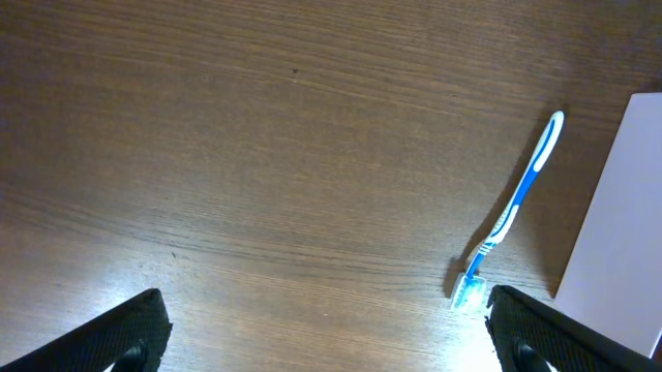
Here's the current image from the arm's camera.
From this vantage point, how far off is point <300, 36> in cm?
About 26.7 centimetres
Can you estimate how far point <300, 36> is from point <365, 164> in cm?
About 11.6 centimetres
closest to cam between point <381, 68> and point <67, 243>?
Point <381, 68>
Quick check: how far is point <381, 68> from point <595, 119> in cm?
About 17.8 centimetres
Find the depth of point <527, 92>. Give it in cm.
About 26.7 centimetres
